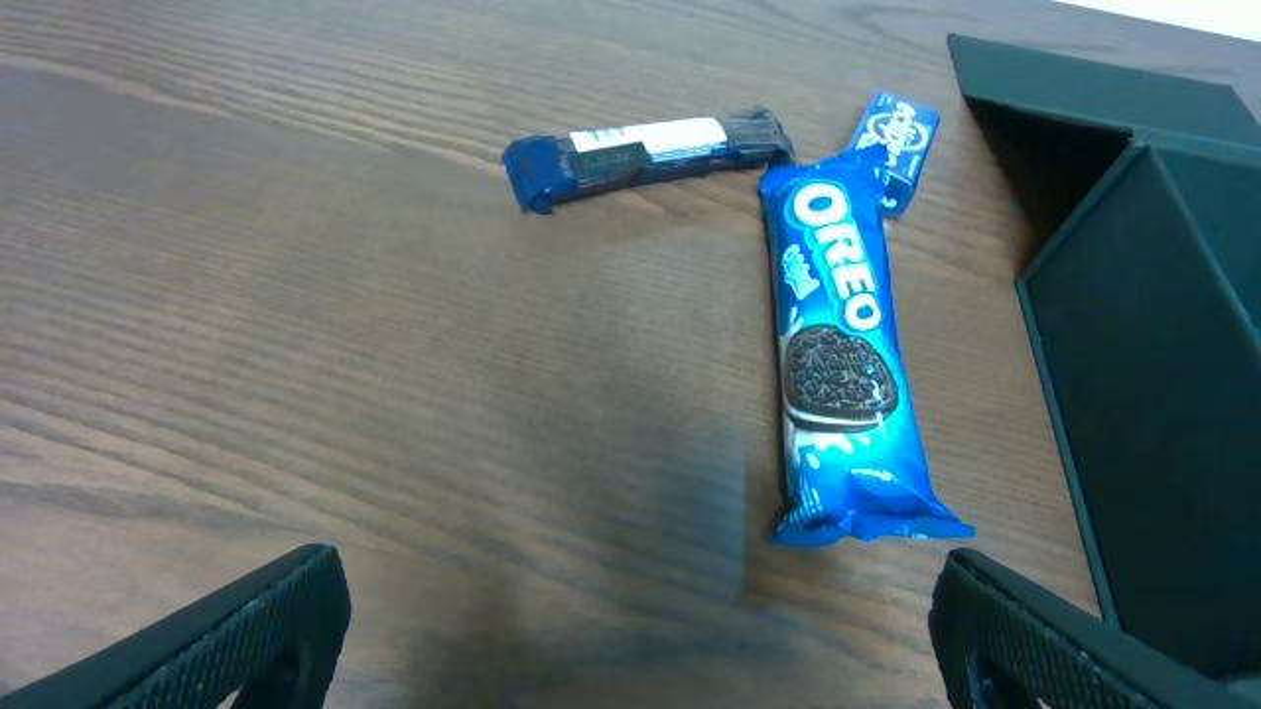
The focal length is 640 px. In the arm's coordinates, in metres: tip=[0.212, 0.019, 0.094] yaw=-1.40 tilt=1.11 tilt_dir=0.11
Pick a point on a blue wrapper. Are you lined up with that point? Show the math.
Blue wrapper: at (856, 465)
Going straight down, the gripper lands at: (589, 700)
Gap right in the picture ~ 0.075 m
Gap up in the picture ~ 0.059 m
Picture right, in the arm's axes = (cos(yaw), sin(yaw)) = (cos(-1.40), sin(-1.40)) = (0.170, -0.985)
Picture up, in the arm's axes = (-sin(yaw), cos(yaw)) = (0.985, 0.170)
Move = gap right * picture right + gap up * picture up = 0.075 * (0.170, -0.985) + 0.059 * (0.985, 0.170) = (0.071, -0.064) m
Target = tip + move = (0.212, 0.019) + (0.071, -0.064) = (0.283, -0.045) m
Distance to move = sqrt(0.071**2 + (-0.064)**2) = 0.096 m
Lined up (within 0.02 m)? 0.096 >= 0.02, so no
